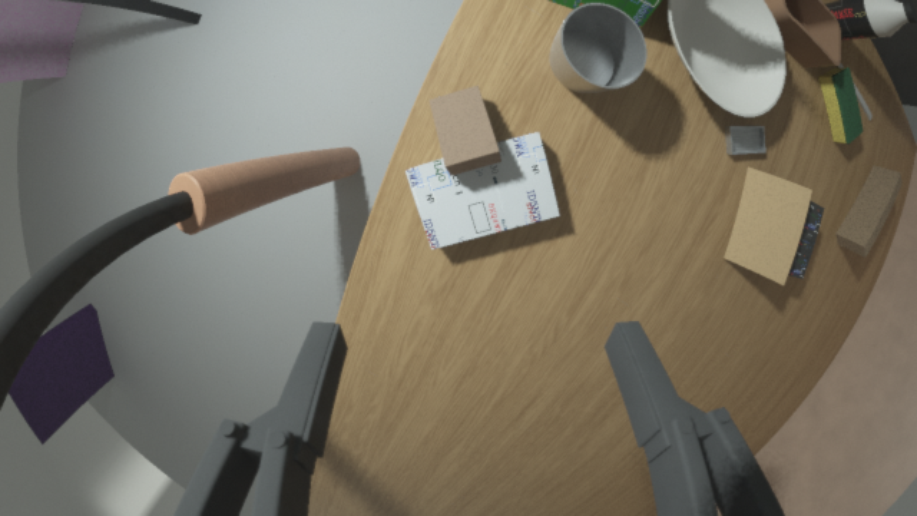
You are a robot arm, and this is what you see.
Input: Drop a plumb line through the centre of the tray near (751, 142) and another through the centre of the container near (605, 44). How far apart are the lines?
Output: About 23.4cm.
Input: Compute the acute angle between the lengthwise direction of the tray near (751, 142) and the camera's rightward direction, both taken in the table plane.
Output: About 12 deg.
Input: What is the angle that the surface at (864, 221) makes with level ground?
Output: About 90 deg.
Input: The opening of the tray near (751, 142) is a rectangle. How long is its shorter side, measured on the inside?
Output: About 2.9cm.
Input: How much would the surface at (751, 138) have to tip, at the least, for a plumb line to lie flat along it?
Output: About 89 deg.
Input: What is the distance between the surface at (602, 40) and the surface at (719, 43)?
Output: About 16.5cm.
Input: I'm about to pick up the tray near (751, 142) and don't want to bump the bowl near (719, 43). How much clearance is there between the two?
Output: About 2.8cm.
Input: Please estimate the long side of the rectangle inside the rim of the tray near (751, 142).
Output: About 6.1cm.
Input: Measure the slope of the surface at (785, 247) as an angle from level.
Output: About 50 deg.
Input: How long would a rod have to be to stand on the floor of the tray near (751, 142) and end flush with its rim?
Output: About 0.8cm.
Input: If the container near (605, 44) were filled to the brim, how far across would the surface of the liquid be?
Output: About 7.6cm.
